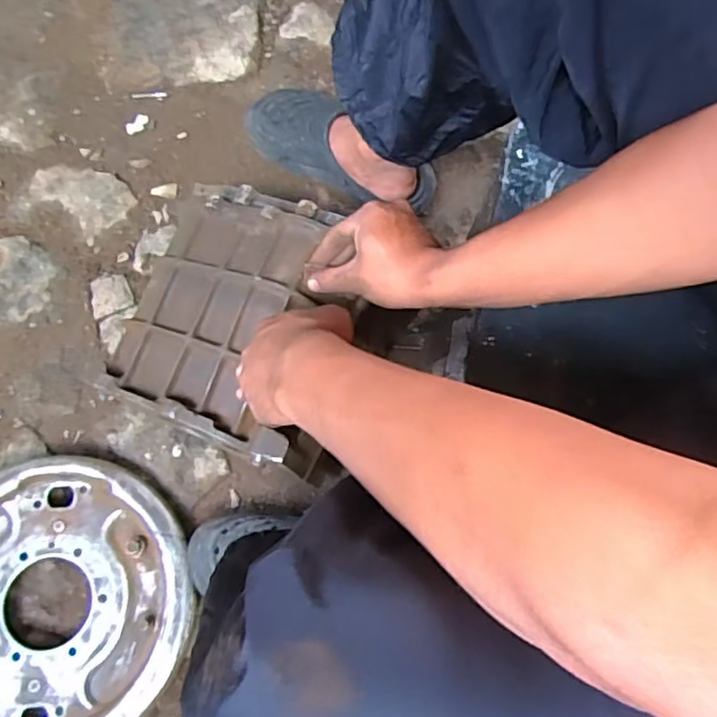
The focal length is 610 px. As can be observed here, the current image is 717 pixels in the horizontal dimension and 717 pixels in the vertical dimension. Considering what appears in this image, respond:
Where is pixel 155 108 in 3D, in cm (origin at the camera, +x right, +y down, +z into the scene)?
(-28.1, -34.6, 84.9)

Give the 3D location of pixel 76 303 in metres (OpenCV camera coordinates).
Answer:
(-0.357, -0.070, 0.775)

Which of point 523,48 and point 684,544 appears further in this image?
point 523,48

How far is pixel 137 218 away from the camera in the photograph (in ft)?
2.658

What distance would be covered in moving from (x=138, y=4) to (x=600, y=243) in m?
0.817

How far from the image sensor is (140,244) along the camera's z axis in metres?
0.785

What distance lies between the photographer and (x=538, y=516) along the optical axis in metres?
0.193

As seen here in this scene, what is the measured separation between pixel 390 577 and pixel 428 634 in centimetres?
2.4

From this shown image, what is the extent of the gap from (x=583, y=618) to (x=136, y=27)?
95.8 centimetres

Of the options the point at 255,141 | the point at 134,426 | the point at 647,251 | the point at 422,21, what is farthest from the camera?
the point at 255,141

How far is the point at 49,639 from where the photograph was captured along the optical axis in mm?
656

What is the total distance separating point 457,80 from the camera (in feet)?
1.689

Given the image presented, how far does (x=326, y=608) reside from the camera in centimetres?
21.1

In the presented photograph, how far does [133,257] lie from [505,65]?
0.531 meters

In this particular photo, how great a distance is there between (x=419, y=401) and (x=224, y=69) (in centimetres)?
74.8

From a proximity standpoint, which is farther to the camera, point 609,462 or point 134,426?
point 134,426

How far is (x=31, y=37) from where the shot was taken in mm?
876

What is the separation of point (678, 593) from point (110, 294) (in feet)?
2.423

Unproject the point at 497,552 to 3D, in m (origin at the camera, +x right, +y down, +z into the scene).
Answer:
(0.046, 0.064, 0.203)

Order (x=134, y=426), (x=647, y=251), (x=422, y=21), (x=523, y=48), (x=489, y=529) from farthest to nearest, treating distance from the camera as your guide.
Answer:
1. (x=134, y=426)
2. (x=422, y=21)
3. (x=523, y=48)
4. (x=647, y=251)
5. (x=489, y=529)

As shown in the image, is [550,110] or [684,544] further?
[550,110]

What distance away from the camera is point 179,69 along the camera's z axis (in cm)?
85.3

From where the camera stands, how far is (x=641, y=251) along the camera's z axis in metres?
0.369
